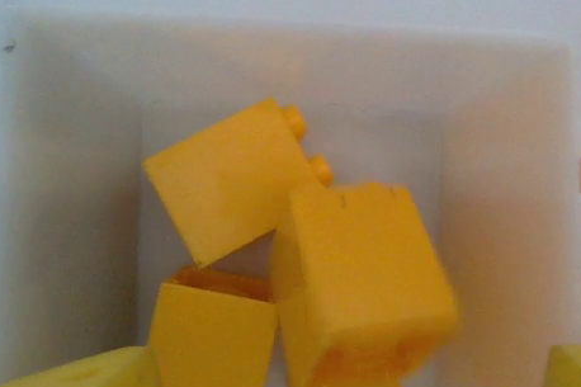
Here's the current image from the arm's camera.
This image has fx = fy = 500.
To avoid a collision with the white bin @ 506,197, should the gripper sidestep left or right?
left
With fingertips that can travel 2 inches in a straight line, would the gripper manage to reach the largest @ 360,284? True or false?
true
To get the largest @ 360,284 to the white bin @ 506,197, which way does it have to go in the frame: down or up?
up
